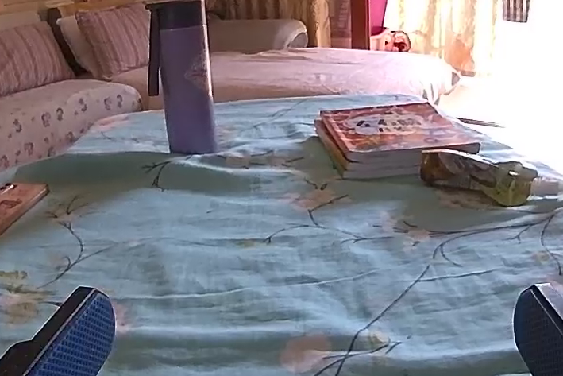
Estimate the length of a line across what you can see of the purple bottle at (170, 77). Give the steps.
Actual size ~ 7.3 cm
Endpoints: (149, 80), (210, 74)
Size in pixels = sqrt((210 - 149)**2 + (80 - 74)**2) = 61 px
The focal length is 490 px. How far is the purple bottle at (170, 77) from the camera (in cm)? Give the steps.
Depth = focal length * actual size / size in pixels = 490 * 7.3 / 61 = 58.6 cm
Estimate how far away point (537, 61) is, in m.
3.38
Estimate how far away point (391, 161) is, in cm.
51.5
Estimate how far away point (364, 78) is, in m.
1.72
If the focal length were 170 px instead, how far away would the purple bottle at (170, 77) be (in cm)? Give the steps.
Depth = focal length * actual size / size in pixels = 170 * 7.3 / 61 = 20.3 cm
